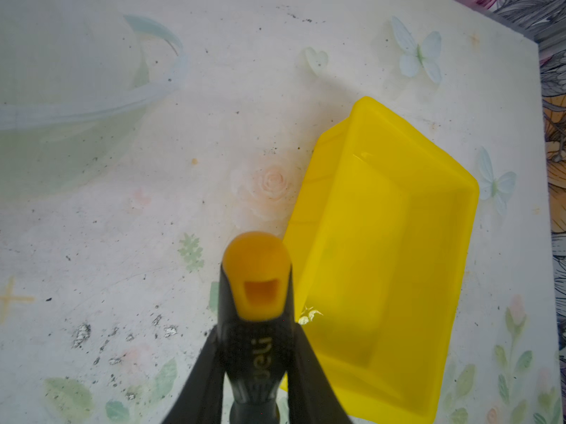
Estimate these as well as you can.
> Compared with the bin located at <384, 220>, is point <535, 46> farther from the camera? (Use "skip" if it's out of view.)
yes
